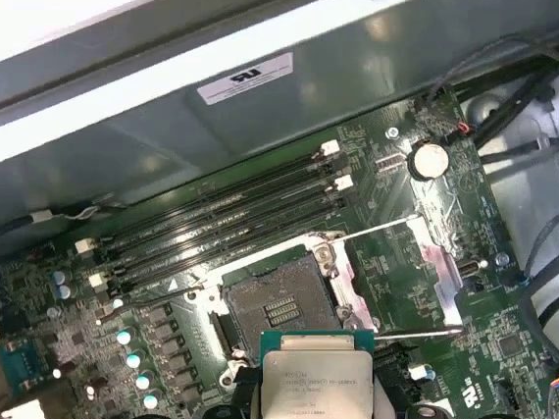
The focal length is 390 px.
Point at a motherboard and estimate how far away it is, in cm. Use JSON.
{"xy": [364, 225], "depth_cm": 23.4}
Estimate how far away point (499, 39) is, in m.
0.19
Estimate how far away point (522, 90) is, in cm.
23.8
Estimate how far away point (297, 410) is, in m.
0.14
